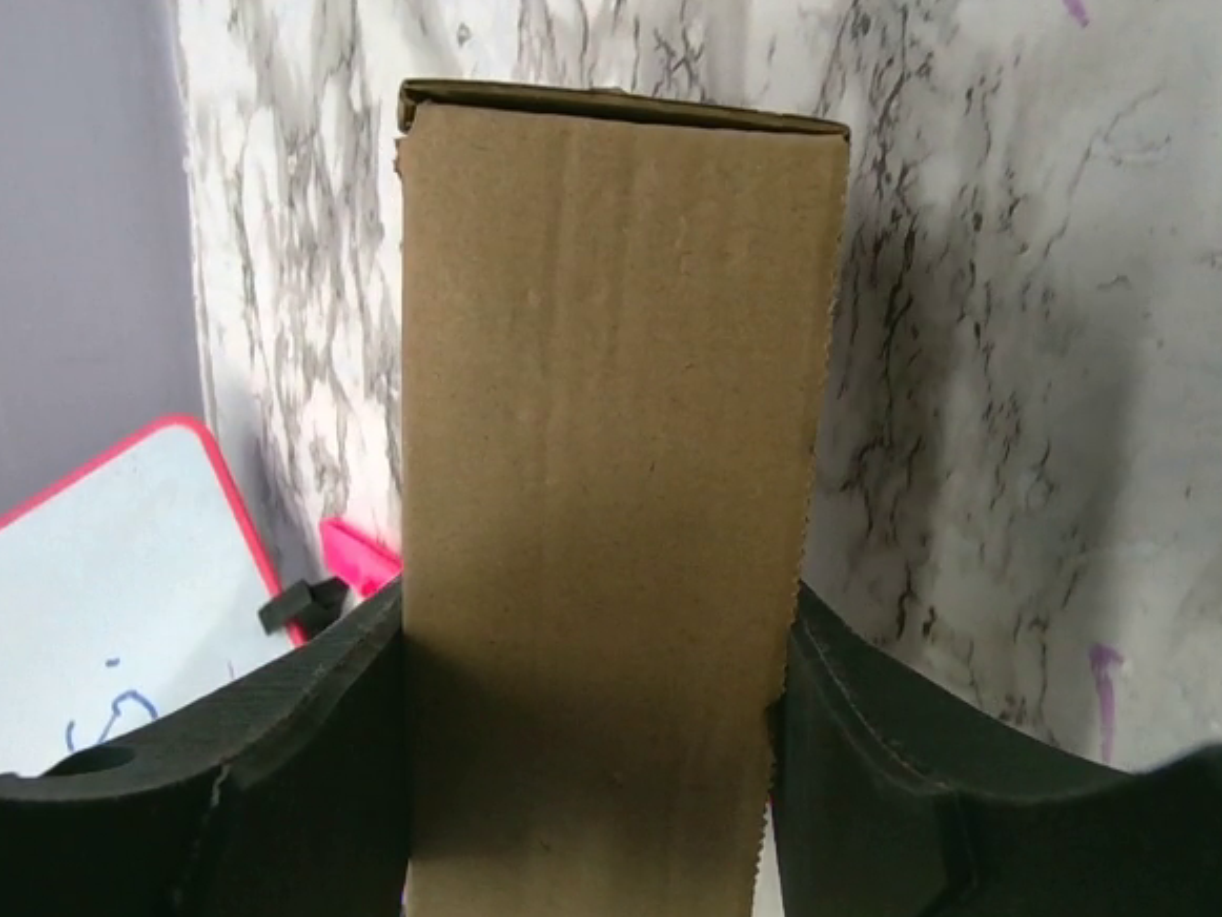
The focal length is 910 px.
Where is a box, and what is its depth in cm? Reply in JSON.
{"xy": [621, 228], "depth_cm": 10.8}
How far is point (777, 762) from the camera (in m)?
0.123
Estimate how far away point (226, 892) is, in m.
0.069
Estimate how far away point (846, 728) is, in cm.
8.6
